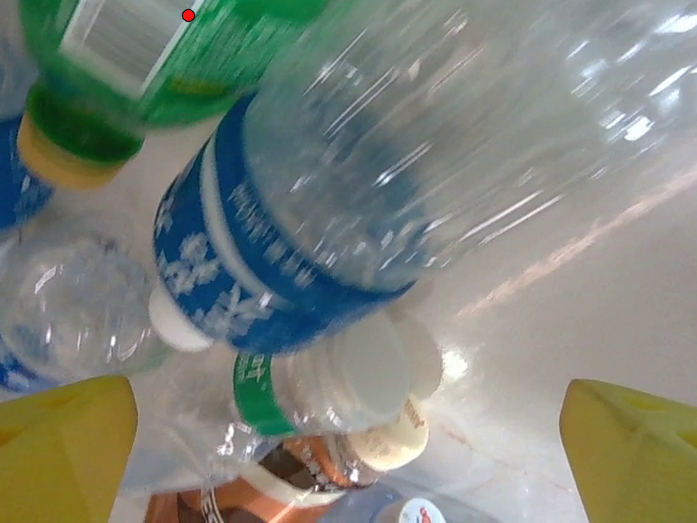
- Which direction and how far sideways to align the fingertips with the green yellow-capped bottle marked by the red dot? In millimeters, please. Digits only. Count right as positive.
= -29
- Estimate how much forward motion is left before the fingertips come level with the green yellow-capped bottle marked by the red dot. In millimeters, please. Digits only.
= 24
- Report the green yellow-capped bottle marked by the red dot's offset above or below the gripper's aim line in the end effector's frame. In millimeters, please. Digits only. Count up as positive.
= 69
